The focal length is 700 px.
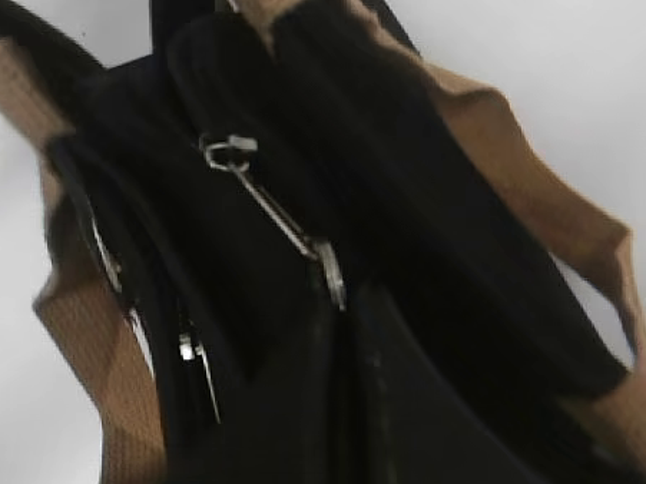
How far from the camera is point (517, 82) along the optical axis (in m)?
0.325

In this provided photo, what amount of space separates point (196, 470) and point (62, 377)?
27.6 centimetres

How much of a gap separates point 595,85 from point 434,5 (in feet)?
0.279

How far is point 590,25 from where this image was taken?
1.073 ft

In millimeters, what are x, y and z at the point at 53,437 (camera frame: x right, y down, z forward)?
(-118, 86, 323)

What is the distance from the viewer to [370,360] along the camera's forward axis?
95 mm

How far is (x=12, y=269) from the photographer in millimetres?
332

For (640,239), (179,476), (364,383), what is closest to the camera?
(179,476)

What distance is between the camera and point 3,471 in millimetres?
324

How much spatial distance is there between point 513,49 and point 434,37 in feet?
0.124

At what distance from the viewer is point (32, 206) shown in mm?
334

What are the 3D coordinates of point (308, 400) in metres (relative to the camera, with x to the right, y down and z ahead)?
(-0.002, 0.019, 0.086)

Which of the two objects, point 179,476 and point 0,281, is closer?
point 179,476

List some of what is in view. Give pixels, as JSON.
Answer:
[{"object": "zipper", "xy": [268, 212]}]

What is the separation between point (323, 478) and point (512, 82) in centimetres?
28.7

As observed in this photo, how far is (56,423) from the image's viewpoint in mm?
324

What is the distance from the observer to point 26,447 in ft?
1.062

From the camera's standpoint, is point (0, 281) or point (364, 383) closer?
point (364, 383)
